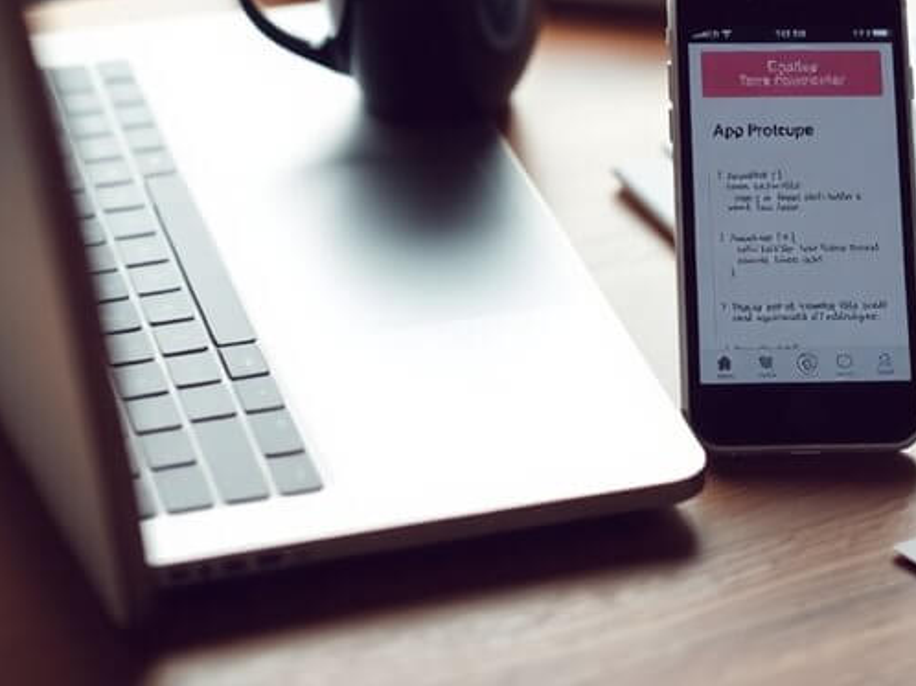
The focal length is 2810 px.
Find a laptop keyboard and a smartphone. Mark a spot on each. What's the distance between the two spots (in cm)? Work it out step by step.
Laptop keyboard: at (171, 311), depth ≈ 79.9 cm
Smartphone: at (795, 208), depth ≈ 79.9 cm
Difference across the image ≈ 18.0 cm
Depth difference = 79.9 - 79.9 = 0.0 cm
Straight-line distance = sqrt(difference across the image^2 + depth difference^2) = sqrt(18.0^2 + 0.0^2) = 18.0 cm
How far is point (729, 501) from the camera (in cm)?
78.5
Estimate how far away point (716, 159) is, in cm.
79.8
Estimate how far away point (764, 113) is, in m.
0.801
